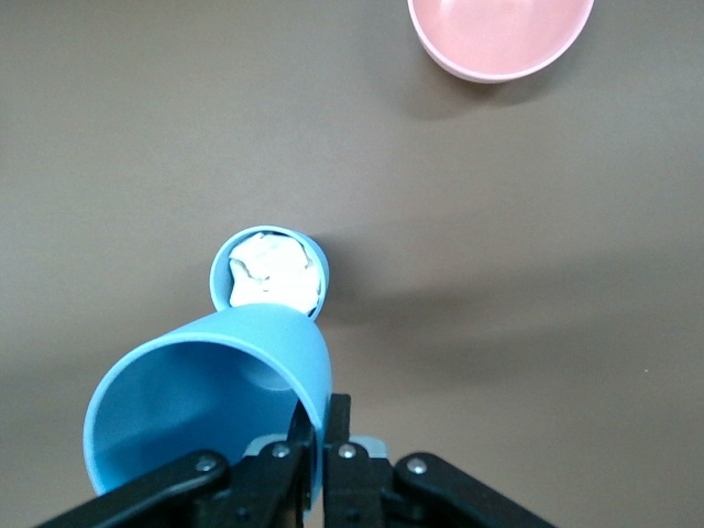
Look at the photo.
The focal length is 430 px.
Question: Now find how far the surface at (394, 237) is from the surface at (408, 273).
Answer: Around 35 mm

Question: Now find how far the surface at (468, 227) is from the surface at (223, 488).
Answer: Around 318 mm

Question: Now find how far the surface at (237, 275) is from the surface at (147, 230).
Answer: Around 142 mm

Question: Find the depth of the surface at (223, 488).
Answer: Around 107 mm

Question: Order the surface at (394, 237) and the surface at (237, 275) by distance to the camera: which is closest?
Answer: The surface at (237, 275)

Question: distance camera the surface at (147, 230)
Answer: Around 396 mm

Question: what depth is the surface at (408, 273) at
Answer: Around 387 mm

